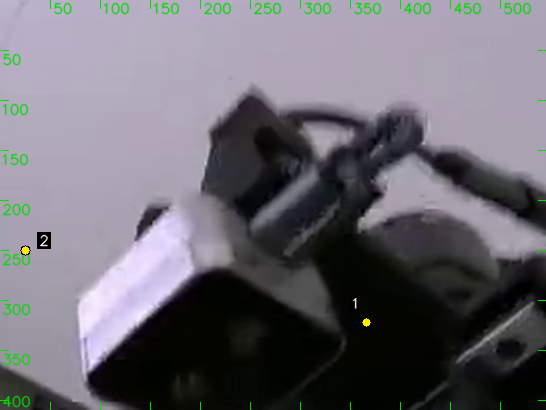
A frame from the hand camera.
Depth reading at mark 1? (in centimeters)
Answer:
Roughly 17.7 cm from the viewpoint.
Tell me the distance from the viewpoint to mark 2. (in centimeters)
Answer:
Around 85.2 cm.
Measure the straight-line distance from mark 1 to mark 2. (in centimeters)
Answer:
The distance is about 73.6 cm.
